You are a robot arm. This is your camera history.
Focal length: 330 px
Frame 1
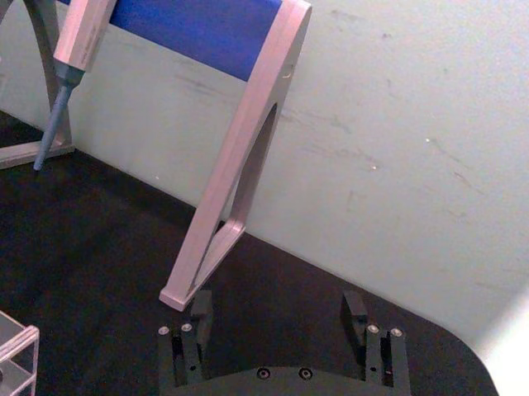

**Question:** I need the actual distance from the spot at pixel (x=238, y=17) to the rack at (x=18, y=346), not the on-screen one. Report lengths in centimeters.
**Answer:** 25.6

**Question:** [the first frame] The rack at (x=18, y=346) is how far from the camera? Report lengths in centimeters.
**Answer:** 15.2

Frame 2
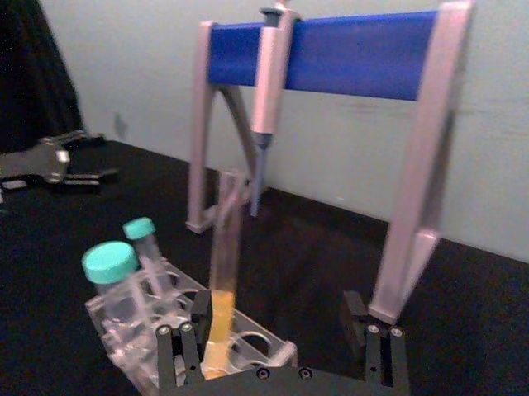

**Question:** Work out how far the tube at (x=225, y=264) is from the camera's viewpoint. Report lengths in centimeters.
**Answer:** 23.1

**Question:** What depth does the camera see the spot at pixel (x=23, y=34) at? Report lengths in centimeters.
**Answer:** 80.2

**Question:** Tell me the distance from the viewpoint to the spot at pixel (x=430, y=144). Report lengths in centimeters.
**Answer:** 25.9

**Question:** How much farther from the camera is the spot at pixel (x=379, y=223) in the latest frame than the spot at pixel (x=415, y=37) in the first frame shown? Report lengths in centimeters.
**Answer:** 13.8

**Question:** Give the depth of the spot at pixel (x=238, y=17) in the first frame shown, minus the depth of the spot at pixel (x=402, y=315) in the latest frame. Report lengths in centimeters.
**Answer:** -6.9

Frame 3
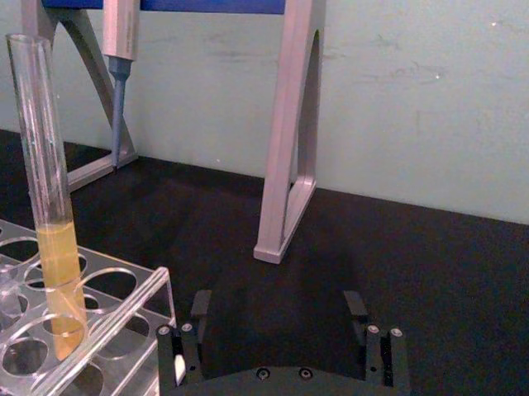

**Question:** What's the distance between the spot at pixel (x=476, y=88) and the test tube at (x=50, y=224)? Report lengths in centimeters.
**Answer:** 39.9

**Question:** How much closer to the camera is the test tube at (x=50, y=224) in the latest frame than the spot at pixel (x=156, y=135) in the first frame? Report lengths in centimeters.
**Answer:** 28.0

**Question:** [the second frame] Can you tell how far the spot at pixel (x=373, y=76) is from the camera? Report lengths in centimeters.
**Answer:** 28.2

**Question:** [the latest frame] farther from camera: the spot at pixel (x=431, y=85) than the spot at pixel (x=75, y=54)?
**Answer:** nope

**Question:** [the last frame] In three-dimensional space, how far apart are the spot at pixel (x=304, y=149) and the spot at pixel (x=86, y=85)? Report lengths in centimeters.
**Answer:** 36.2

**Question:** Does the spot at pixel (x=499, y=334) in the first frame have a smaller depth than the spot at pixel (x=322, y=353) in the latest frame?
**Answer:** nope

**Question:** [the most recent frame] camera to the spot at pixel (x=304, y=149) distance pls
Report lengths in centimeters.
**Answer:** 39.1

